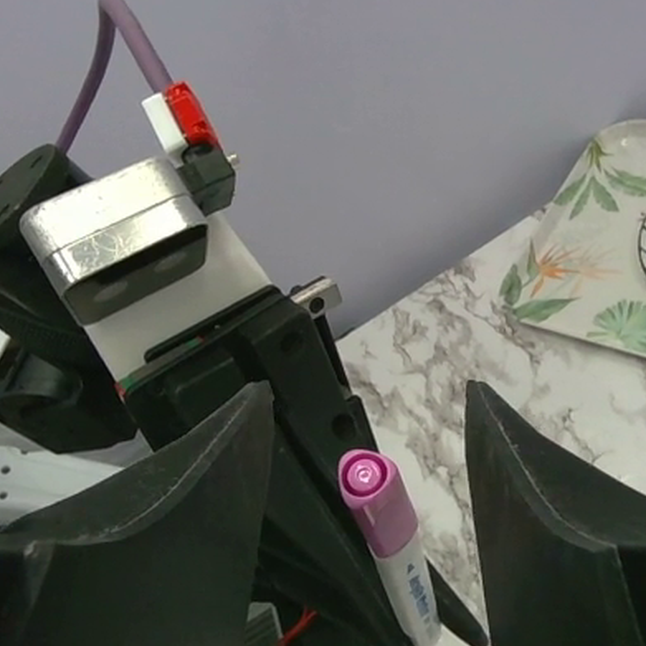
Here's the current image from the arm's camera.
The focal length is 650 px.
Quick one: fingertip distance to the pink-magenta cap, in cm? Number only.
2.6
